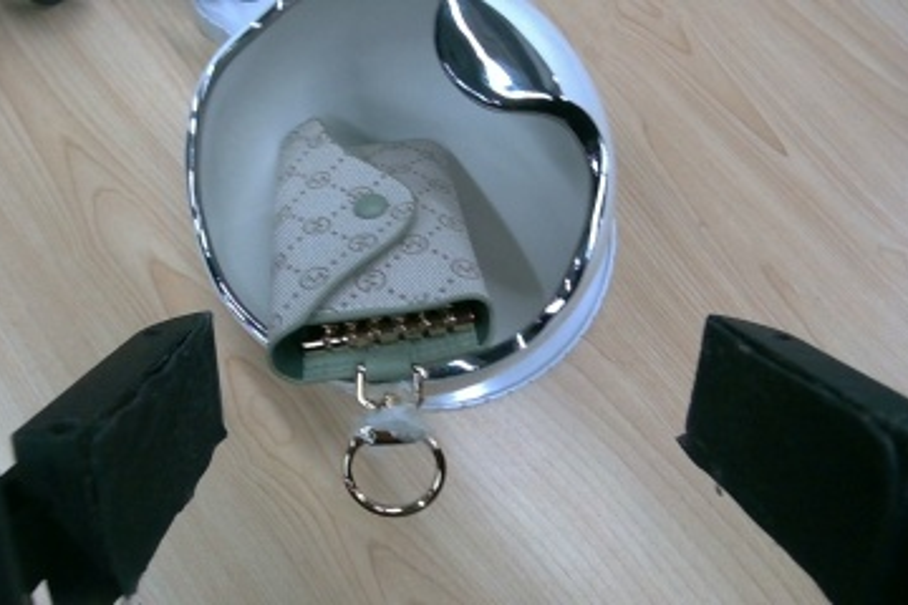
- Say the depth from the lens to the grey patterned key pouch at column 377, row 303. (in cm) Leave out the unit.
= 14.9
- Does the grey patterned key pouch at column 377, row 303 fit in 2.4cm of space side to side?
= No
